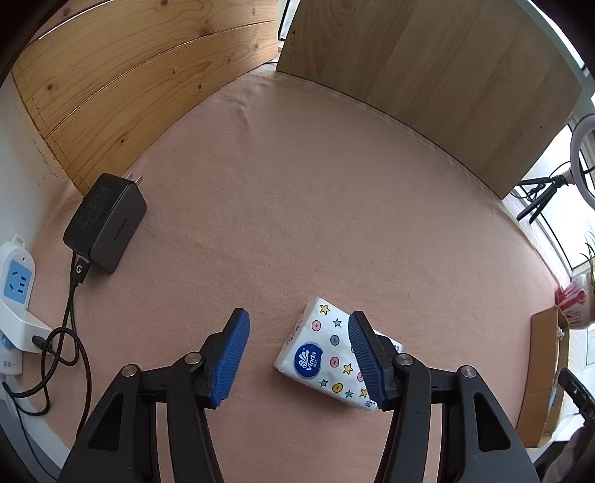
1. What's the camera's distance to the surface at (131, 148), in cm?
16.4
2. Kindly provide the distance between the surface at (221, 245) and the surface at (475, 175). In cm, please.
48.6
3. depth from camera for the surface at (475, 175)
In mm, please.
348
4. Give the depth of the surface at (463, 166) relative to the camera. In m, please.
0.346
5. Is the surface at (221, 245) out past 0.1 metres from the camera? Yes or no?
yes
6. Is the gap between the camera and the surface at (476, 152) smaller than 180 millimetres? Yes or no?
no
